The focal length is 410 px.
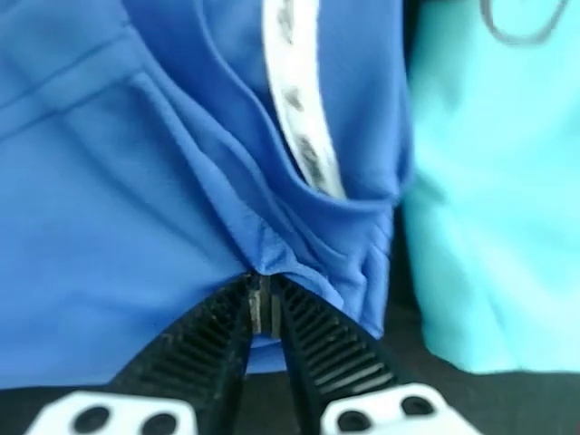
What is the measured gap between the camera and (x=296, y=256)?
12.0 centimetres

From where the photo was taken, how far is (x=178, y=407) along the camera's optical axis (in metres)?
0.073

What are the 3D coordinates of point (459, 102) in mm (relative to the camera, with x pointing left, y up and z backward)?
(-40, 29, -104)

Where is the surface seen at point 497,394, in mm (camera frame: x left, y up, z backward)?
(-72, -64, -149)

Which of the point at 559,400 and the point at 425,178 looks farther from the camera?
the point at 559,400

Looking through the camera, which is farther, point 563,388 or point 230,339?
point 563,388

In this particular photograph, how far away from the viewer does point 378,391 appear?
8.1 centimetres

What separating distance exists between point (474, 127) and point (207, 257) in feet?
0.267

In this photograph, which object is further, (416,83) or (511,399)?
(511,399)

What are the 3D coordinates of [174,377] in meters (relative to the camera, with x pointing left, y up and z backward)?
(0.026, -0.033, -0.084)

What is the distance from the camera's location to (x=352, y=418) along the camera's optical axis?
0.243ft

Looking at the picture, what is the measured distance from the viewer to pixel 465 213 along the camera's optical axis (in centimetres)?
11.0

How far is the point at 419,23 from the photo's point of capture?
0.105 metres

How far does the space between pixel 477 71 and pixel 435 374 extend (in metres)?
0.103

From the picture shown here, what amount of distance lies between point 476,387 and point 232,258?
0.101 metres

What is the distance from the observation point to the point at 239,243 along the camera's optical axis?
11.5 cm

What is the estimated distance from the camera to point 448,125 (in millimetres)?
107

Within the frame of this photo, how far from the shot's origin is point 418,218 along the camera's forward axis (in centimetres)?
11.5

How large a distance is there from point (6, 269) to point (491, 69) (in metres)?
0.138

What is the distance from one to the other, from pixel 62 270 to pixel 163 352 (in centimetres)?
4.7

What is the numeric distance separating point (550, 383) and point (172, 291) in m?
0.138
